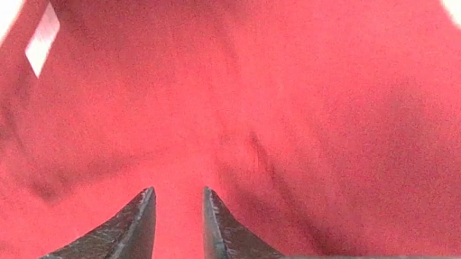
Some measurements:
Give me the depth of the cloth near (x=288, y=76).
Answer:
7 inches.
Is 2.4 inches more than the distance from the fingertips to the white label near (x=37, y=49)?
Answer:
No.
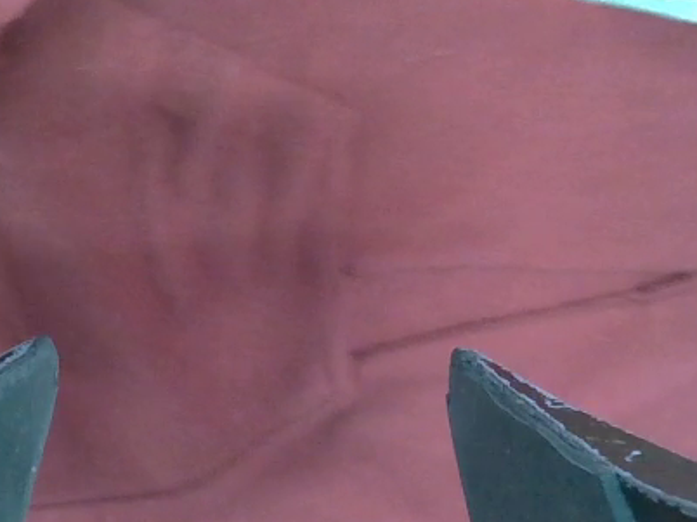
Give me the depth of the cloth near (x=273, y=167).
Answer:
9 inches.
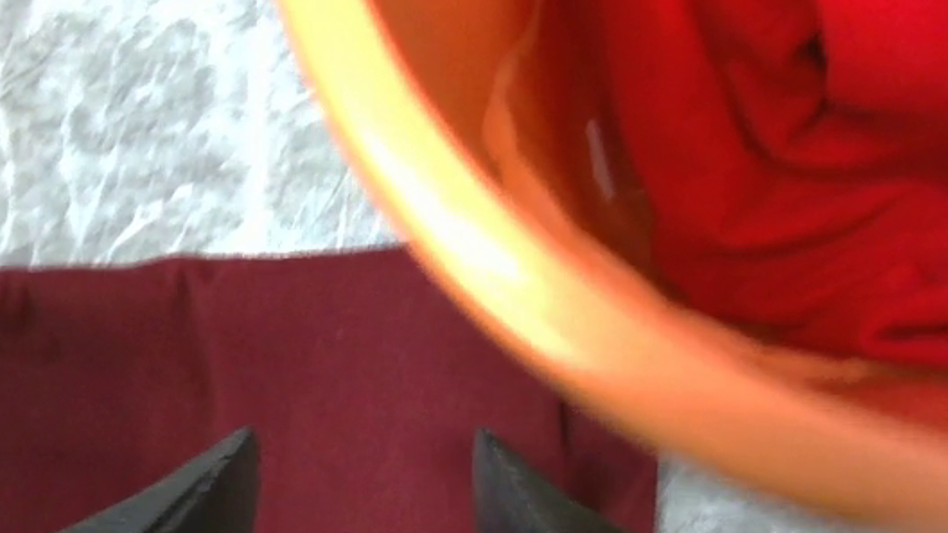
Give me the depth of the cloth near (x=88, y=379).
Answer:
11 inches.
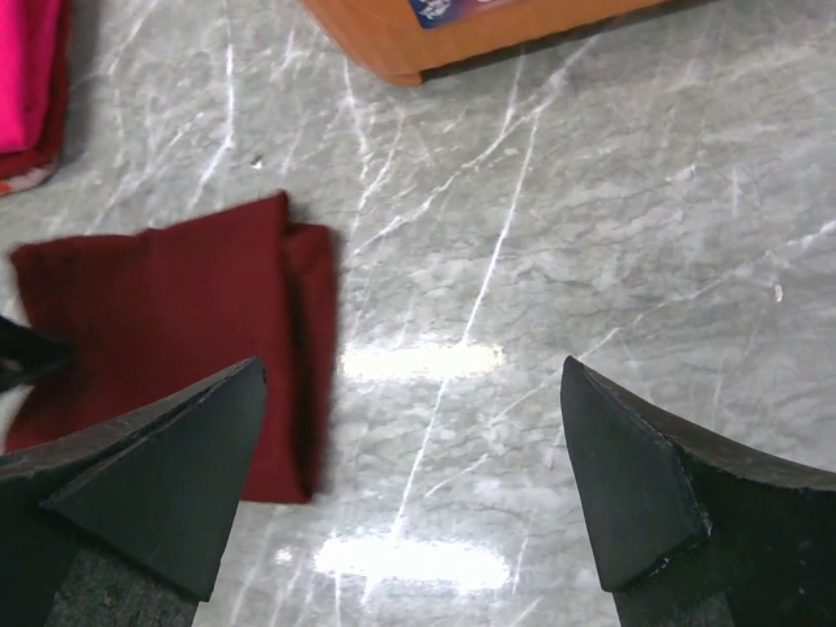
Give me the depth of the cloth near (x=158, y=310).
Answer:
16 inches.
